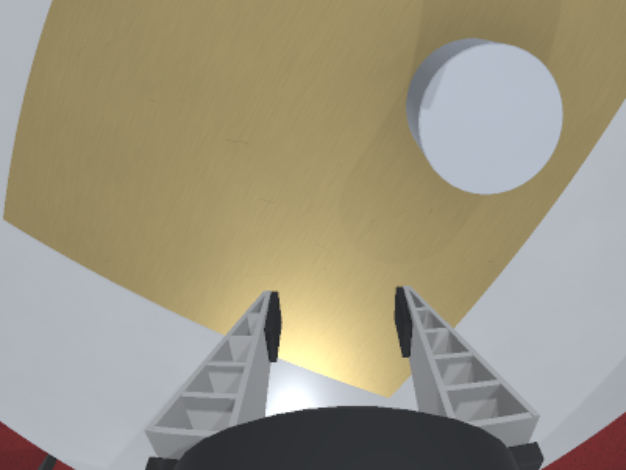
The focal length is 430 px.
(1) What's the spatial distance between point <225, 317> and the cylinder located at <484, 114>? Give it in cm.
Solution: 16.6
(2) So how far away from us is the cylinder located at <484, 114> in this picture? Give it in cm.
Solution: 14.6
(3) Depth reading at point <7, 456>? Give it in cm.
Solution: 193.2
